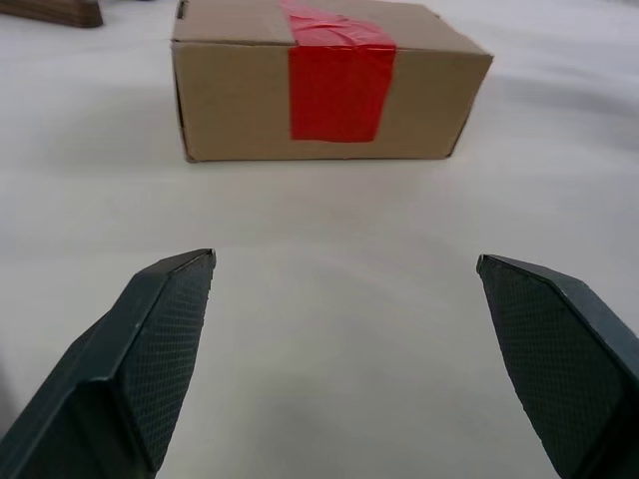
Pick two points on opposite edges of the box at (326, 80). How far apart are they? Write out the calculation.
True size ≈ 15.3 cm
Edges: (175, 80), (481, 80)
Size in pixels = 481 - 175 = 306 px
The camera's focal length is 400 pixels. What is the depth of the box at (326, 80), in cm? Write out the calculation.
Depth = focal length * true size / size in pixels = 400 * 15.3 / 306 = 20.0 cm
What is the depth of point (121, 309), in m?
0.065
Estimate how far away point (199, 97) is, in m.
0.184
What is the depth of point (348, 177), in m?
0.212
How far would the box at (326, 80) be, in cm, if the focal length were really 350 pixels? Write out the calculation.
Depth = focal length * true size / size in pixels = 350 * 15.3 / 306 = 17.5 cm
